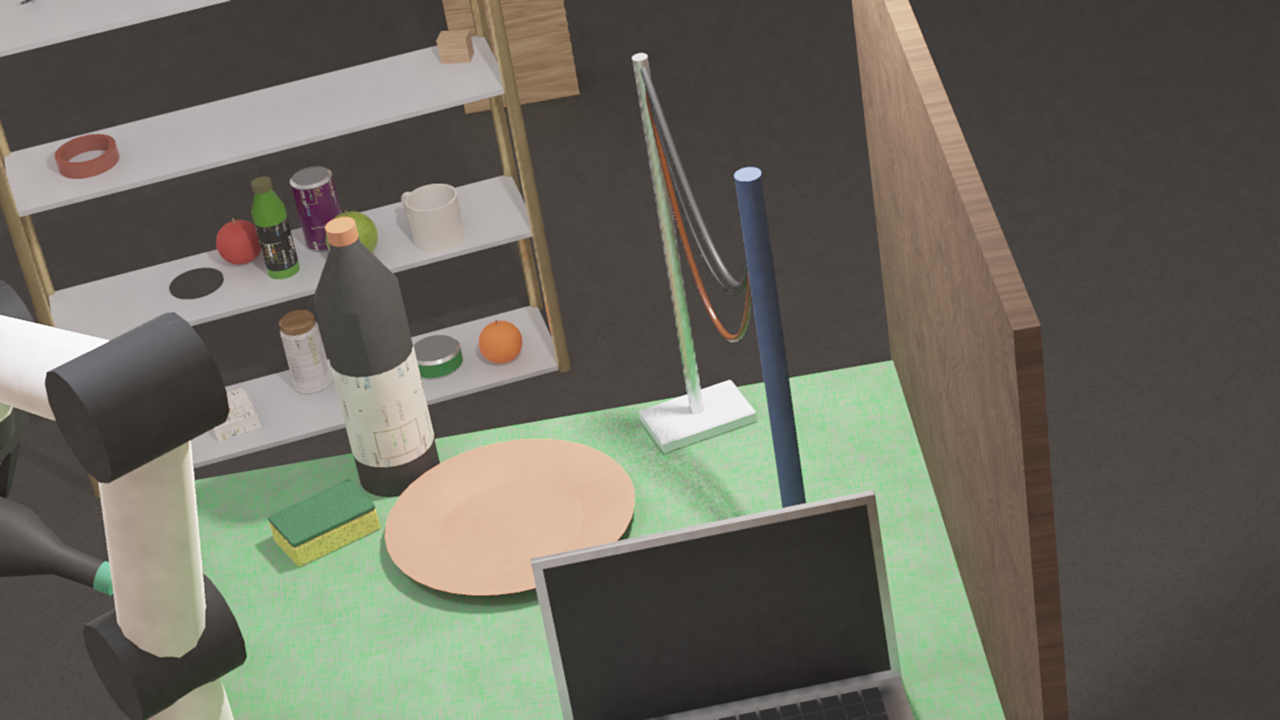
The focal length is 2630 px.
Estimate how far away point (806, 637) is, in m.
2.383
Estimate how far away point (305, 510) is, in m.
2.726
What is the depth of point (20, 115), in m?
5.278
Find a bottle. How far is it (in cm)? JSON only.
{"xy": [373, 365], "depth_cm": 268.5}
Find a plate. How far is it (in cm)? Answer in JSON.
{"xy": [506, 514], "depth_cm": 271.7}
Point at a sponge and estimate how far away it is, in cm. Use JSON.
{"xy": [324, 522], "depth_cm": 270.4}
